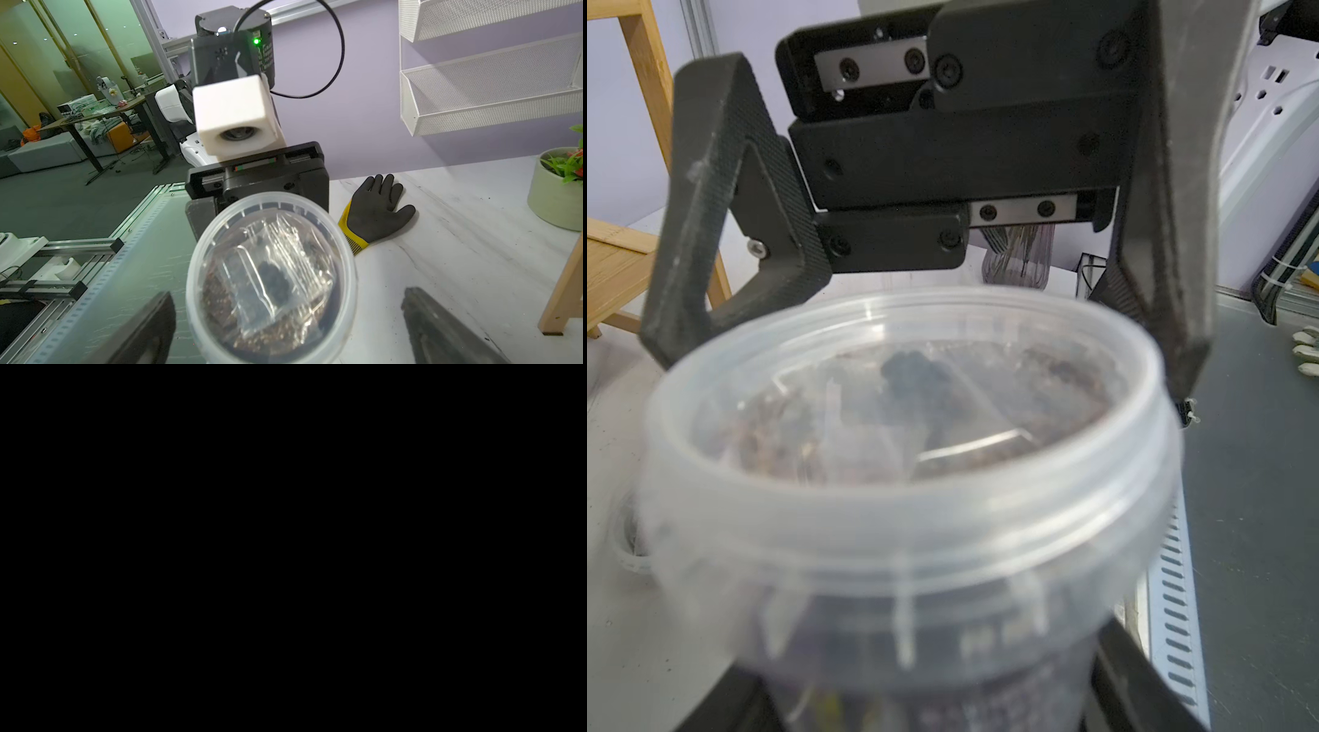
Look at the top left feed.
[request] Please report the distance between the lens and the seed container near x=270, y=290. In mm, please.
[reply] 100 mm
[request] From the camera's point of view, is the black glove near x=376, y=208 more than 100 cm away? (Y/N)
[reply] N
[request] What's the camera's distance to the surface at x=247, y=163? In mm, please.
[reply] 170 mm
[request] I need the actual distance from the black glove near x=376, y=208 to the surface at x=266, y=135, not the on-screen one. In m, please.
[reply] 0.456 m
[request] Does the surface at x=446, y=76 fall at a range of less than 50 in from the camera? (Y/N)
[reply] Y
